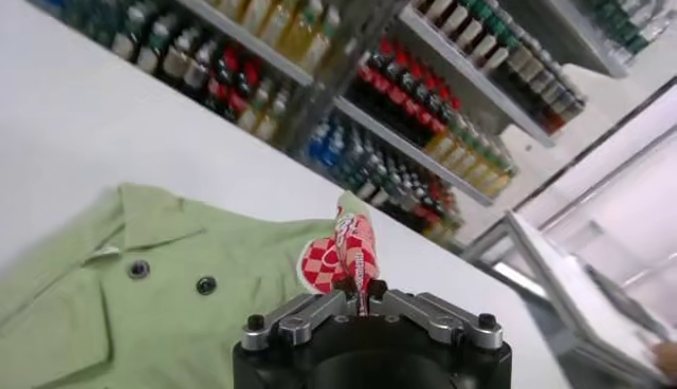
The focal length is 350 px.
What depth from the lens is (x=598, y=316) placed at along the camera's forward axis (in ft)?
3.724

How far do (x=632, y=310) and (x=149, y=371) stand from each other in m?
1.928

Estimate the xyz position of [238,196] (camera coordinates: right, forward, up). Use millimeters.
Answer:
(-122, 427, 5)

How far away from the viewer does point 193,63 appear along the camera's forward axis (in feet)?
3.724

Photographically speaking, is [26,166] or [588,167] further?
[588,167]

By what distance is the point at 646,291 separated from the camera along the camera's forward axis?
3023mm

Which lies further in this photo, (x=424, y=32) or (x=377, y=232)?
(x=424, y=32)

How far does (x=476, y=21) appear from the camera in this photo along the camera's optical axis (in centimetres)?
117.5

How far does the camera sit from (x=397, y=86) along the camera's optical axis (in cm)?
126.5

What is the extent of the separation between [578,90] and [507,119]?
0.378 meters

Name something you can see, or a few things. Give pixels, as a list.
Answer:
- red-and-white graphic [344,255]

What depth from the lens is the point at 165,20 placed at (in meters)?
1.135

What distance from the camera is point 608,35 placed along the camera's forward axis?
1.278 meters

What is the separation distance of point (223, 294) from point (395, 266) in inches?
11.70

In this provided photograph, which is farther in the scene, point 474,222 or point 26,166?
point 474,222

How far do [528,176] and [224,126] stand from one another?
2.108 m

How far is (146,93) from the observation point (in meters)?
0.448

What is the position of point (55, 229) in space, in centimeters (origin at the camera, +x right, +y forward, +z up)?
(-21.9, 26.7, -2.3)
